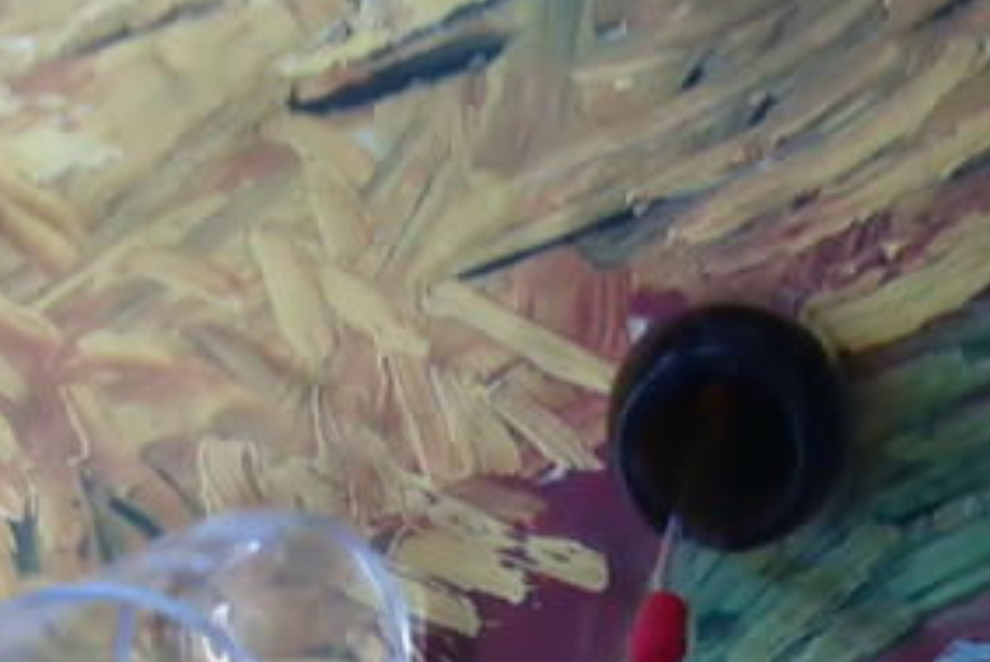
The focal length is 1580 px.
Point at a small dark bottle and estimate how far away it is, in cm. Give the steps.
Position in the image: (729, 404)
Edge pixels: (729, 306), (729, 548)
Size in pixels = 548 - 306 = 242 px
Real size ~ 5.1 cm
Distance = focal length * real size / size in pixels = 1580 * 5.1 / 242 = 33.3 cm
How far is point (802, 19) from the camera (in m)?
0.41
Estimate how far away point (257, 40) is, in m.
0.43
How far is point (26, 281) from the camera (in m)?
0.43
